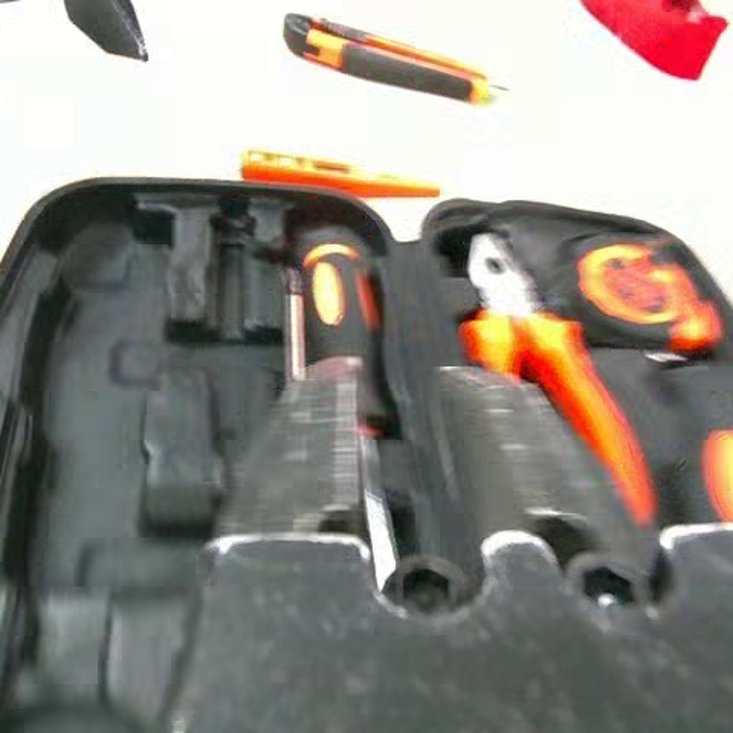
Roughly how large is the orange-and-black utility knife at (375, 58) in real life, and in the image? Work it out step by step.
True size ≈ 13.7 cm
Edge pixels: (284, 31), (493, 94)
Size in the image = √((493 - 284)² + (94 - 31)²) = 218 px
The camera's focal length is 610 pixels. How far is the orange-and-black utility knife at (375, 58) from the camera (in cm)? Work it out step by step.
Depth = focal length × true size / size in the image = 610 × 13.7 / 218 = 38.3 cm
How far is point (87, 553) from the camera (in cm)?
16.4
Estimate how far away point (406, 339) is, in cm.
20.9
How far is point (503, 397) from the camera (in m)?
0.087
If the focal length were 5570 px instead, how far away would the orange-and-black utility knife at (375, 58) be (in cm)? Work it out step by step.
Depth = focal length × true size / size in the image = 5570 × 13.7 / 218 = 350.0 cm
